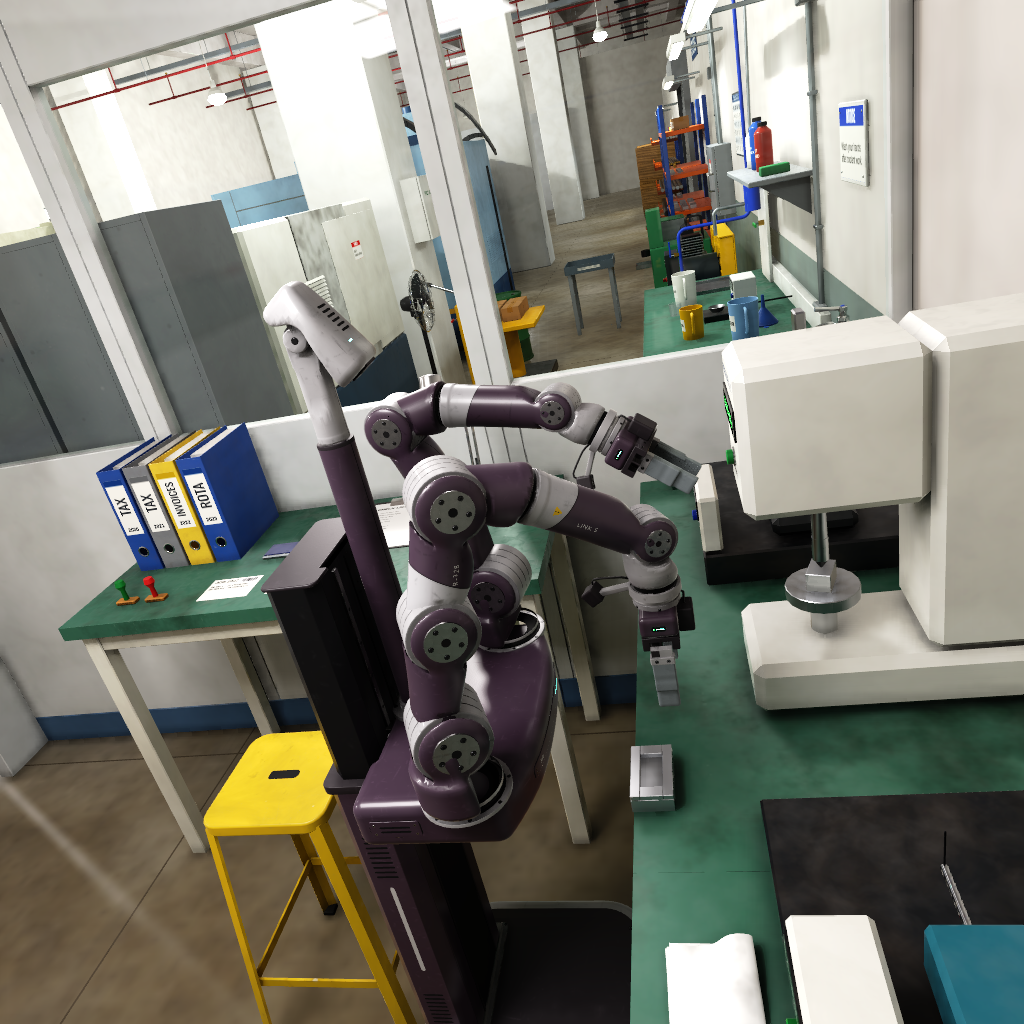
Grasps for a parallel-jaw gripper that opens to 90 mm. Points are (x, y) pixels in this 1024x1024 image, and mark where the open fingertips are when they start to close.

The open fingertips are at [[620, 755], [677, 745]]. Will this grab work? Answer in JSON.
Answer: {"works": false, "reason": "slips"}

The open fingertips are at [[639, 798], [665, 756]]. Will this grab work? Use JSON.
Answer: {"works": false, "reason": "finger_hits_object"}

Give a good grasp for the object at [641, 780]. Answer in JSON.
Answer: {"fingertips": [[625, 783], [681, 780]]}

